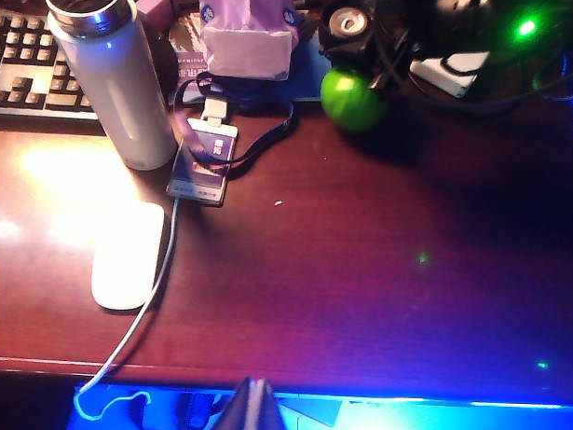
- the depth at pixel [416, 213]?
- 47.3 cm
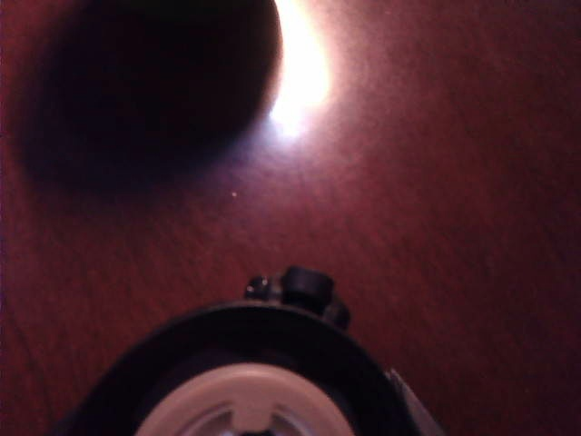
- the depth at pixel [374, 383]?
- 7.7 cm
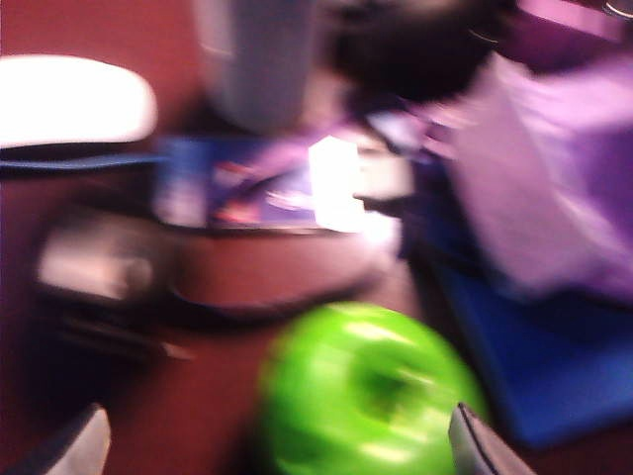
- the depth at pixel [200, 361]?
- 21.4 cm
